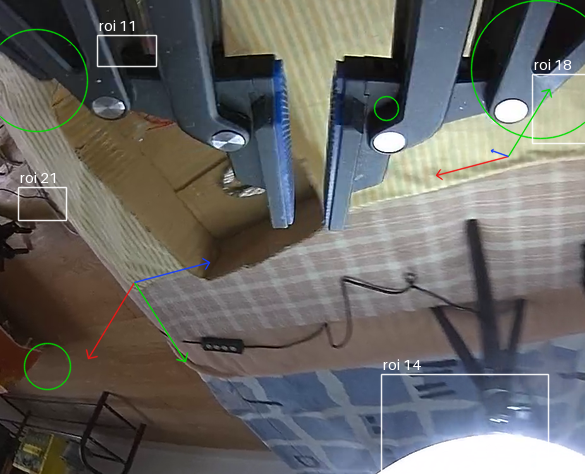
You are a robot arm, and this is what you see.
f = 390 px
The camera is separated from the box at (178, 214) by 41.3 cm.
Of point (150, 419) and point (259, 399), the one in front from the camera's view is point (259, 399).
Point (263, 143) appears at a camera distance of 8.6 cm.
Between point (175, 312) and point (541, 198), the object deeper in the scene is point (175, 312).
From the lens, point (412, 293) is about 44.5 cm away.
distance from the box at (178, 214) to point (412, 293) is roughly 28.2 cm
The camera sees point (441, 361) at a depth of 53.2 cm.
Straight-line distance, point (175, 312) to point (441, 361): 40.6 cm.
